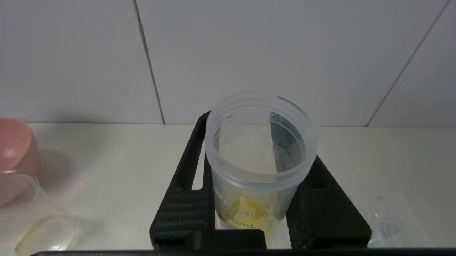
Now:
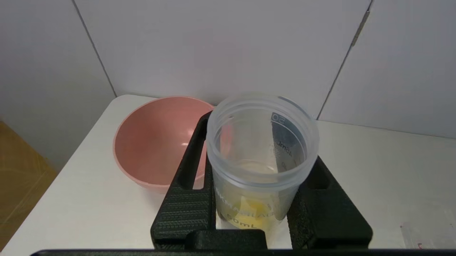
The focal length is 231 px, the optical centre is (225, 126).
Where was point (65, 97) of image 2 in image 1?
out of view
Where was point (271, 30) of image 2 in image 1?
[56, 48]
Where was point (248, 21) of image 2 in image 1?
[29, 41]
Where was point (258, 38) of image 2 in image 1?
[50, 56]
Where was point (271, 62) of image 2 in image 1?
[78, 77]
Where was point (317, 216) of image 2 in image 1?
on the gripper
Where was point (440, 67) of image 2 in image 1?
[219, 65]
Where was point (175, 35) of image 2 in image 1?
out of view
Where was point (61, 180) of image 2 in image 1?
out of view
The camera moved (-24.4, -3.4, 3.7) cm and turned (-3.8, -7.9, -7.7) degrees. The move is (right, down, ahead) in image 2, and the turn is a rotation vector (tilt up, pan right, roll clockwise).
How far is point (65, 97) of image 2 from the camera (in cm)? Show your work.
Same point in image 1: out of view, so can't triangulate
Depth ≈ 50.9 cm
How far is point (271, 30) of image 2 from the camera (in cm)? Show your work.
Same point in image 1: (56, 48)
Lens distortion: small
Corrected for the turn = (56, 48) rotated by (3.8, 7.9, 7.7) degrees = (109, 19)
Disparity in x = 109 - 271 = -162 px
Pixels from centre = 109 - 225 = -116 px
Depth = (focal length · move right - pixels from centre · move ahead) / disparity = (231 · (-24.4) - (-116) · 3.7) / (-162) = (-5636.4 - (-429.2)) / (-162) = -5207.2 / (-162) = 32.1 cm
